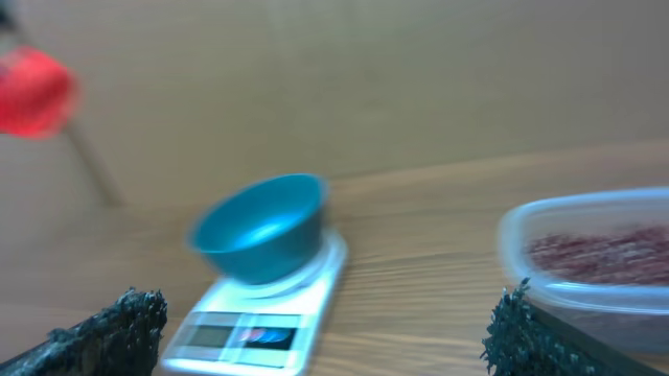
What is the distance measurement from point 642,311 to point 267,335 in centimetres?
29.0

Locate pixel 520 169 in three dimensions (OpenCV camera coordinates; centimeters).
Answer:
(28.2, -2.5, 50.5)

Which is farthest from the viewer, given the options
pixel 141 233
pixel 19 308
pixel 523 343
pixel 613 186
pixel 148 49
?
pixel 141 233

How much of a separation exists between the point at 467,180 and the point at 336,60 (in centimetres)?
29.9

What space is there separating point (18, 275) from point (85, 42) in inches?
21.30

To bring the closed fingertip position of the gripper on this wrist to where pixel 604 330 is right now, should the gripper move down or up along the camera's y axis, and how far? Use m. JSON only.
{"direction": "down", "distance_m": 0.064}

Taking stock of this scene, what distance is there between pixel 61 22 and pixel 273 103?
529mm

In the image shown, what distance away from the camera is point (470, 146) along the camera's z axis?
579mm

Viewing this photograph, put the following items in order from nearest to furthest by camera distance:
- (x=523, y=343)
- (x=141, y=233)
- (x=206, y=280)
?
(x=523, y=343)
(x=206, y=280)
(x=141, y=233)

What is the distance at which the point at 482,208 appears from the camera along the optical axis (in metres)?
0.45

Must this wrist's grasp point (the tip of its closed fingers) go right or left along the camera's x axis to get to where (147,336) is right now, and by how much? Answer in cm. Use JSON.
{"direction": "left", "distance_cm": 4.6}

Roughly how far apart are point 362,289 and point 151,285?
1.156 feet

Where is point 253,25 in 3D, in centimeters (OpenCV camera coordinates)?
(-14.0, -28.9, 60.6)

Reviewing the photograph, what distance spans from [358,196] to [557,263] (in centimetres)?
34.8

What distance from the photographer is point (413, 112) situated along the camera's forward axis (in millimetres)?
585

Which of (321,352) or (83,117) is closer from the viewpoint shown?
(321,352)

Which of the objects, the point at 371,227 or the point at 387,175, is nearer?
the point at 371,227

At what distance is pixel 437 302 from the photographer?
1.085ft

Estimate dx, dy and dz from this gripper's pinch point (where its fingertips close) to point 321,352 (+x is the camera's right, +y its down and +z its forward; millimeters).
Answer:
(-9, 122, 224)

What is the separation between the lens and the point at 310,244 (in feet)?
1.21

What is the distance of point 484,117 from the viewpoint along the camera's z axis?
1.807ft

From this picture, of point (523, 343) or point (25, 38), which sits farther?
point (25, 38)

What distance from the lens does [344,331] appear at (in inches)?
13.08

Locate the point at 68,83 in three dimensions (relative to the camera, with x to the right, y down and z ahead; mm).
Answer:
(-212, -84, 271)

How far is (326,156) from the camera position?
68.1 centimetres

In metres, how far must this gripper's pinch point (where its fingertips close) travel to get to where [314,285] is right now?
0.29

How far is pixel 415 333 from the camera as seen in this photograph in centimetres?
30.6
